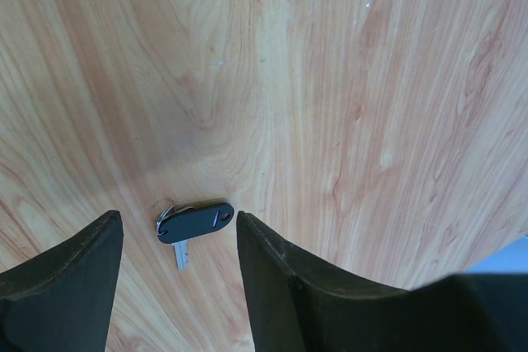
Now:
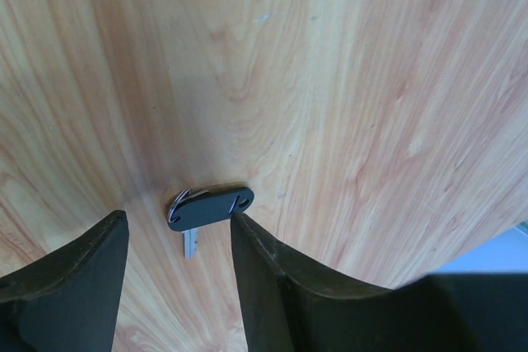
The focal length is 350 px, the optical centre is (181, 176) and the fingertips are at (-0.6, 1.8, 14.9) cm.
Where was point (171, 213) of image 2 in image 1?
[158, 226]
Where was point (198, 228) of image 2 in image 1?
[187, 240]
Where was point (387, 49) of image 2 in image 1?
[335, 80]
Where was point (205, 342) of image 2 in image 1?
out of view
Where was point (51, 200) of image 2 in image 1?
[57, 218]
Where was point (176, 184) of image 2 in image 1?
[162, 202]
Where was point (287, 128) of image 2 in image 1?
[256, 149]
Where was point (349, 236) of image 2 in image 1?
[339, 248]
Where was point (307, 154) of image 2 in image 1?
[279, 172]
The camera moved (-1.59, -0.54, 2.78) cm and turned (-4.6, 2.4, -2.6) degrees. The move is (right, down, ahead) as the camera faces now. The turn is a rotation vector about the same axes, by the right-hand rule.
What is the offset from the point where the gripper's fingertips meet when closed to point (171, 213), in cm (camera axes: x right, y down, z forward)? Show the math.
In image 1: (158, 226)
Lens distortion: small
With the camera's turn undone = (158, 226) rotated by (4.6, -2.4, 2.6) degrees = (142, 196)
Shift in x = 142 - 171 = -29 px
Pixels from centre = 142 - 181 = -39 px
Depth = (focal length * move right - pixels from centre * move ahead) / shift = (350 * (-1.59) - (-39) * 2.78) / (-29) = (-556.5 - (-108.42)) / (-29) = -448.08 / (-29) = 15.5 cm
Right of the camera = (x - centre x) * depth / focal length = (171 - 181) * 15.5 / 350 = -0.4 cm
Down from the camera = (y - centre y) * depth / focal length = (213 - 176) * 15.5 / 350 = 1.6 cm
Offset = (right, down, depth) - fingertips = (-0.4, 1.6, 15.5) - (-0.6, 1.8, 14.9) = (0.2, -0.2, 0.6) cm
Between the fingers? yes
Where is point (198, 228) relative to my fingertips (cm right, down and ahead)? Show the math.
In image 1: (187, 240)
Lens distortion: small
With the camera's turn undone = (187, 240) rotated by (4.6, -2.4, 2.6) degrees = (170, 211)
Shift in x = 170 - 198 = -28 px
Pixels from centre = 170 - 181 = -11 px
Depth = (focal length * move right - pixels from centre * move ahead) / shift = (350 * (-1.59) - (-11) * 2.78) / (-28) = (-556.5 - (-30.58)) / (-28) = -525.92 / (-28) = 18.8 cm
Right of the camera = (x - centre x) * depth / focal length = (198 - 181) * 18.8 / 350 = 0.9 cm
Down from the camera = (y - centre y) * depth / focal length = (228 - 176) * 18.8 / 350 = 2.8 cm
Offset = (right, down, depth) - fingertips = (0.9, 2.8, 18.8) - (-0.6, 1.8, 14.9) = (1.5, 1.0, 3.9) cm
Between the fingers? no
